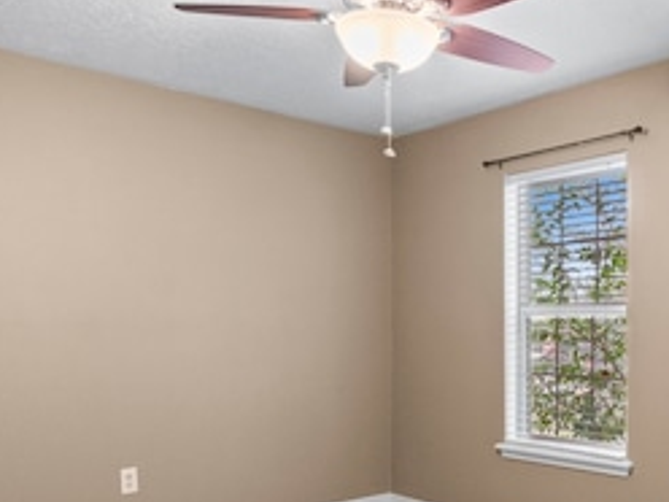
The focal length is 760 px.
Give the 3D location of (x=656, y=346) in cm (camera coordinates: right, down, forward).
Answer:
(146, 43, 325)

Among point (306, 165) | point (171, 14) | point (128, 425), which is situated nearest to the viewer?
point (171, 14)

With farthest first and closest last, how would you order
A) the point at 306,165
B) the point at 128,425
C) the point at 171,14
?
the point at 306,165
the point at 128,425
the point at 171,14

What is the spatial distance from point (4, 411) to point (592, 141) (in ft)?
9.68

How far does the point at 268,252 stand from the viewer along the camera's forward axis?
14.3 feet

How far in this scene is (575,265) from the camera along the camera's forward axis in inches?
150

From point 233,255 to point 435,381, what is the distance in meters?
1.35

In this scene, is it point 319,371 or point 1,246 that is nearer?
point 1,246

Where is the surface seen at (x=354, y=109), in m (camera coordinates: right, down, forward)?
(0.14, -0.75, 4.32)

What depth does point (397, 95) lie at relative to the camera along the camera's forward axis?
4.02 m

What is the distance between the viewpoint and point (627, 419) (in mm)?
3361

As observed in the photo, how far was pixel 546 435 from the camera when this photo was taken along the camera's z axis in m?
3.87

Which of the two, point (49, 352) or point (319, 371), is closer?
point (49, 352)

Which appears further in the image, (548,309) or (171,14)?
(548,309)

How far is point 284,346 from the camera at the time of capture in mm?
4369

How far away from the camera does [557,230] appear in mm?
3923

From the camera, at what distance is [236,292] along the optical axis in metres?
4.24

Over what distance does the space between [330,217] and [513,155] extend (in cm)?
116

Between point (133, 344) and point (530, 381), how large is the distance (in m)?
2.04

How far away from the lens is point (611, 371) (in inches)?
141

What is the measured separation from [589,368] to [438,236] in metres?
1.23

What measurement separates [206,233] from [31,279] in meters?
0.87

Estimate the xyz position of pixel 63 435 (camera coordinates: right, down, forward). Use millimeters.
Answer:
(-1221, 873, 3692)
